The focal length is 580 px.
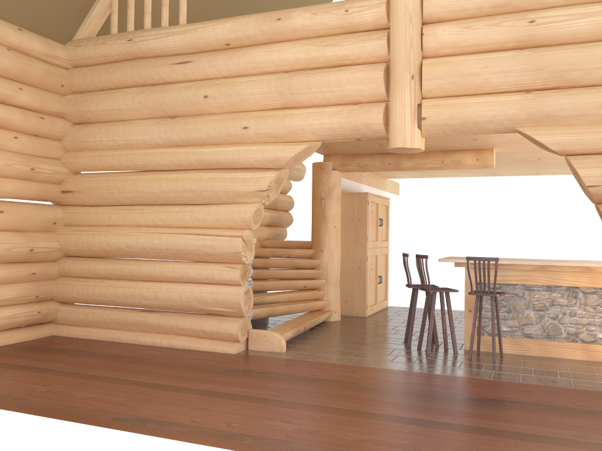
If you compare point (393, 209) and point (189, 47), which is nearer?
point (189, 47)

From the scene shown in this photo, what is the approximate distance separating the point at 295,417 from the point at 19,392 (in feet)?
8.95

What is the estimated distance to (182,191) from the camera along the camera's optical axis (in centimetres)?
802

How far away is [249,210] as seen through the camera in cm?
766

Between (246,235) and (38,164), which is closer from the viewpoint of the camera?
(246,235)

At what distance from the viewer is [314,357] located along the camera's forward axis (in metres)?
7.46

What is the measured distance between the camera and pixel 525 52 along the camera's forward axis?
21.0 feet

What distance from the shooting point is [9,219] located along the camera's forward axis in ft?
26.0

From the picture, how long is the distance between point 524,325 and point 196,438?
517cm

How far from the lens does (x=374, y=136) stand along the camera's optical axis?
279 inches

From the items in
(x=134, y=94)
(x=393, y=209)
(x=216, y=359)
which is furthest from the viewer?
(x=393, y=209)

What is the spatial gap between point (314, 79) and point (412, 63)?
4.04 ft

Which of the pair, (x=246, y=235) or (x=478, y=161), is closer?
(x=246, y=235)

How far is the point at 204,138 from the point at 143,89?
1.28m

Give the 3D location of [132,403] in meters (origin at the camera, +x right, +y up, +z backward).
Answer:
(-1.54, -1.63, -5.30)

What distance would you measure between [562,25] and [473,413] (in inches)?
164

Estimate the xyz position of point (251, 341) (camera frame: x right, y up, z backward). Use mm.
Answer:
(-664, -1560, -7826)

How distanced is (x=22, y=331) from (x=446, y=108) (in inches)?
255

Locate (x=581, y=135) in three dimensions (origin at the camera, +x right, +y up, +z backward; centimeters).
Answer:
(294, 95, -618)

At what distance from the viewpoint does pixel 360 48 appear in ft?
23.4

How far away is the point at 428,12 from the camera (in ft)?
22.4

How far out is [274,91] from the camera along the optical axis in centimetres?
748

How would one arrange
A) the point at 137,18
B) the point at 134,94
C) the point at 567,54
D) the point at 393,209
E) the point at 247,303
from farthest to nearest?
the point at 393,209, the point at 137,18, the point at 134,94, the point at 247,303, the point at 567,54
